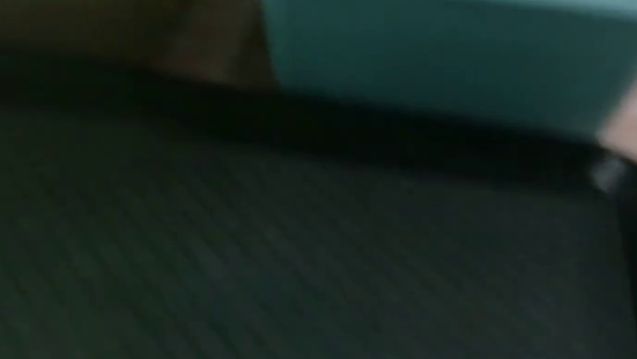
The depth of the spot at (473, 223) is 0.373 meters.
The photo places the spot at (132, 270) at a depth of 0.331 meters.
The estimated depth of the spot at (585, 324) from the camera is 0.328 meters.
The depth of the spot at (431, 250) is 0.357 meters.
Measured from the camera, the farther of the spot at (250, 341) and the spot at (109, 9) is the spot at (109, 9).
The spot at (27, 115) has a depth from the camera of 0.411 meters.
